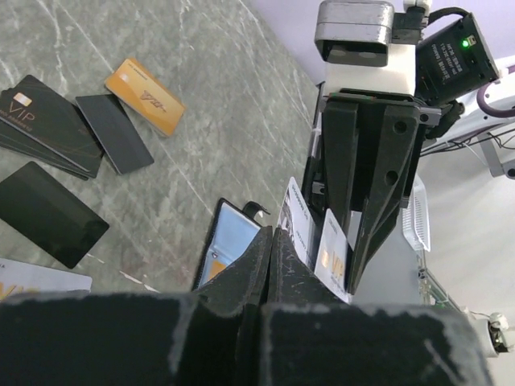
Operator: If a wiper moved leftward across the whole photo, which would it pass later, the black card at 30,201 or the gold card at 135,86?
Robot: the black card
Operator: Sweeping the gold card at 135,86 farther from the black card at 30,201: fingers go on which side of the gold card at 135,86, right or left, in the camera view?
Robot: left
